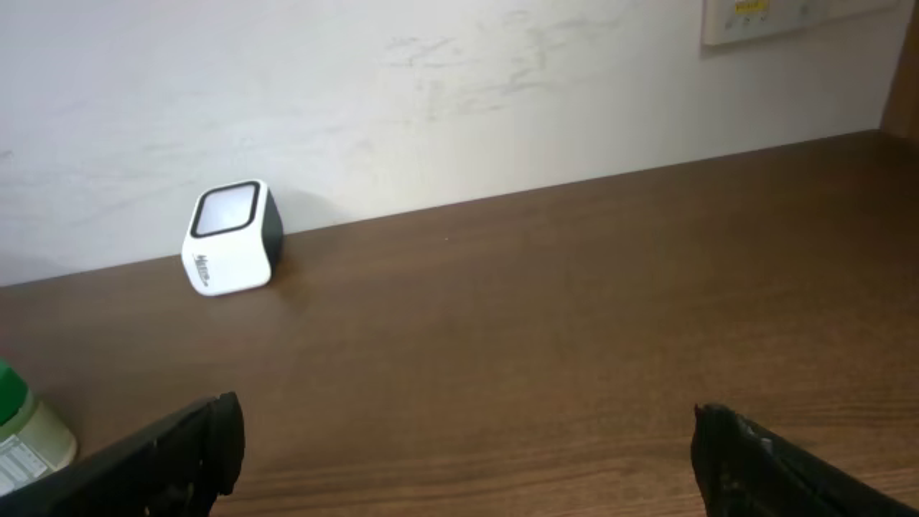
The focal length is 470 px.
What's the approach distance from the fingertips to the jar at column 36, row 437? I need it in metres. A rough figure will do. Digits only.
0.16

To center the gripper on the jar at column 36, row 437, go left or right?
left

